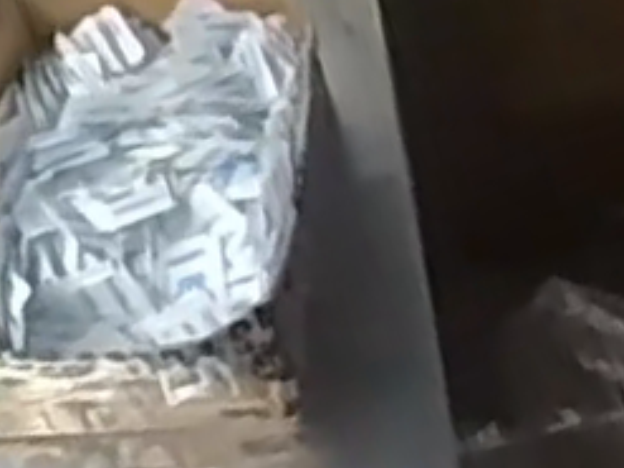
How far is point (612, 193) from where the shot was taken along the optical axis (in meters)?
1.27

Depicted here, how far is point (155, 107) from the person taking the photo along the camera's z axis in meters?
0.79

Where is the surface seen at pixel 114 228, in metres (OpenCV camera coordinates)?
(-0.093, -0.002, 0.751)

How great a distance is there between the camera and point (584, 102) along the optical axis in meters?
1.27

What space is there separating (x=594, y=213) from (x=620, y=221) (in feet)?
0.07

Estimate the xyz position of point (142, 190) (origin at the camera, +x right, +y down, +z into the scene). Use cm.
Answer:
(-8.2, -2.1, 76.5)

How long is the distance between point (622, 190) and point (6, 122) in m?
0.64

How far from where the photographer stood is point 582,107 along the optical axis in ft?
4.16

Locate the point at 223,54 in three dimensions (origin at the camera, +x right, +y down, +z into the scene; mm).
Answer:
(-45, -94, 814)

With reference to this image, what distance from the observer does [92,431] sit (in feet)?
2.44

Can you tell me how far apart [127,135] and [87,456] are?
0.527 ft

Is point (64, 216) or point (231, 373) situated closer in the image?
point (231, 373)

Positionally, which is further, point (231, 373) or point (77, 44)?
point (77, 44)

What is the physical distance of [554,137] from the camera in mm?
1274

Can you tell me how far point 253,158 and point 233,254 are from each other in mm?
64

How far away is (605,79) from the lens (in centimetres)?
127.1

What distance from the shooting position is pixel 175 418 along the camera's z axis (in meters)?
0.73

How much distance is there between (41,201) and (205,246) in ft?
0.27

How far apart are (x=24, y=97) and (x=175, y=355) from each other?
19.5cm

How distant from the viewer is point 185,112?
78.9cm
